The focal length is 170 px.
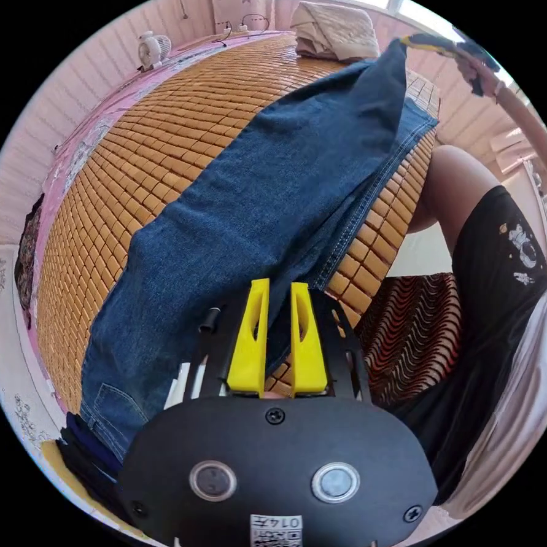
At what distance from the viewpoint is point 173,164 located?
0.21 meters

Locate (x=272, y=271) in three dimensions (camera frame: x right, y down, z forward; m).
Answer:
(-0.001, -0.002, 0.164)

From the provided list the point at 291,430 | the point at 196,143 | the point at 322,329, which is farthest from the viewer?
the point at 196,143

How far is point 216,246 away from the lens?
16.7 centimetres

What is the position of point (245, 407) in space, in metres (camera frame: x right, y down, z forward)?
(-0.010, 0.044, 0.046)

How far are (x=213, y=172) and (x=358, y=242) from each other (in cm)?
19.7

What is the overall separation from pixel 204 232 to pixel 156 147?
246 mm

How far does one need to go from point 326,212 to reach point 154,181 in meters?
0.26

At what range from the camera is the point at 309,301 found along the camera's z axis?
100mm

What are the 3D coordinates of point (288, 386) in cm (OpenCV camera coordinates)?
(1.5, 12.6, 16.9)

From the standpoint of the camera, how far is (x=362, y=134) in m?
0.18

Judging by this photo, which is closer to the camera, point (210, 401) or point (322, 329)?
point (210, 401)

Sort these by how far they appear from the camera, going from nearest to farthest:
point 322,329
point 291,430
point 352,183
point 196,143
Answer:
point 291,430 → point 322,329 → point 352,183 → point 196,143

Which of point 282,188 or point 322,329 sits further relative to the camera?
point 282,188

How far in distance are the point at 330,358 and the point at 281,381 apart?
0.435 feet

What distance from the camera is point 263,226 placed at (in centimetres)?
17.3

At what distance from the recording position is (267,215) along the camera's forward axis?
17.6 centimetres

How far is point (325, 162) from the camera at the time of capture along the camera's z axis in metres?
0.18

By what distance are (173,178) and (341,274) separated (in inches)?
10.26

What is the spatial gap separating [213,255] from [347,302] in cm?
14.6

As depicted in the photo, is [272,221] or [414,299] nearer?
[272,221]

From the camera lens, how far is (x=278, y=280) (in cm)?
16.4

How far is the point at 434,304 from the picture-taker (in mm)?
208
